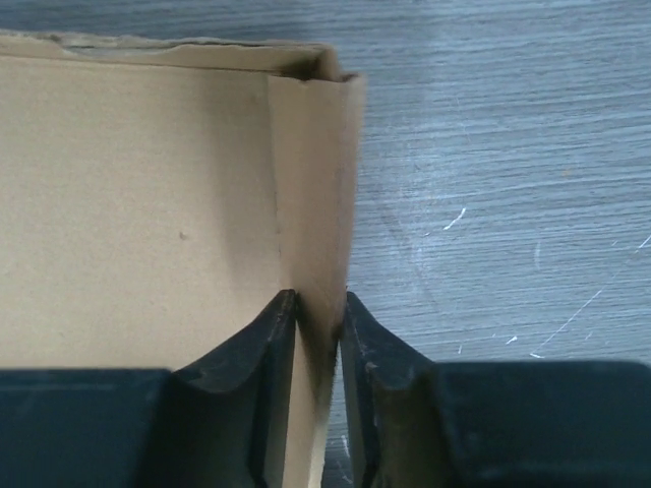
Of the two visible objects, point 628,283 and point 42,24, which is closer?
point 42,24

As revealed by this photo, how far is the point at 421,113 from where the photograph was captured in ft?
0.495

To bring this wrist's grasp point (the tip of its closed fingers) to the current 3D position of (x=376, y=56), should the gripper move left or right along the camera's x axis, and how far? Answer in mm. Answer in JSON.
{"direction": "right", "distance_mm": 22}

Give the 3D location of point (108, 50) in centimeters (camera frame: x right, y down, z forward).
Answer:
(-7.3, -6.9, 13.6)

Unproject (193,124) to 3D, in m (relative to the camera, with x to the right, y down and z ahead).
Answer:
(-0.047, -0.046, 0.148)

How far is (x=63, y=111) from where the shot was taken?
143 millimetres

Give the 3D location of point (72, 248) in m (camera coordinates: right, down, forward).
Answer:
(-0.103, 0.000, 0.165)

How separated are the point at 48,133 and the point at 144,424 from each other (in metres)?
0.154

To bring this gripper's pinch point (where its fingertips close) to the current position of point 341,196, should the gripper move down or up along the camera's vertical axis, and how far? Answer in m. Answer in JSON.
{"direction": "up", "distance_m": 0.033}

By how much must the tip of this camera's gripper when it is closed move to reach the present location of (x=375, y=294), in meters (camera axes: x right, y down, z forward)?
(0.027, 0.003, 0.032)

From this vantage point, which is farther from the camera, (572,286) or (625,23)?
(572,286)

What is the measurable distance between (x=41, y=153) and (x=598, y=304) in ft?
0.821

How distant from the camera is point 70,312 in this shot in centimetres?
17.8

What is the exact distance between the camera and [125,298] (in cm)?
17.6

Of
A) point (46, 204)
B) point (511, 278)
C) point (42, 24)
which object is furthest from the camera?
point (511, 278)

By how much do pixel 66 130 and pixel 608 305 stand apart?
0.812ft

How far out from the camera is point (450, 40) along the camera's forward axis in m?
0.141

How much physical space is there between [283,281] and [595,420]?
0.147 m

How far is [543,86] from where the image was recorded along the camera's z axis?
0.149m

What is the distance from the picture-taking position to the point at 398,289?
0.181m

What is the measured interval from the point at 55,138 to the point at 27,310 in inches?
3.17

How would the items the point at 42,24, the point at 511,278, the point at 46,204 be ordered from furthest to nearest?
the point at 511,278 → the point at 46,204 → the point at 42,24

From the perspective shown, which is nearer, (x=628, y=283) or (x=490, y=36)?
(x=490, y=36)

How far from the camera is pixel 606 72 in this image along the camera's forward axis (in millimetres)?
148

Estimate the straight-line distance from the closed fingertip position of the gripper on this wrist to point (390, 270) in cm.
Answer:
4.4

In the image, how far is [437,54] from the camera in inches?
5.62

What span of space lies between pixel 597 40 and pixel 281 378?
162 millimetres
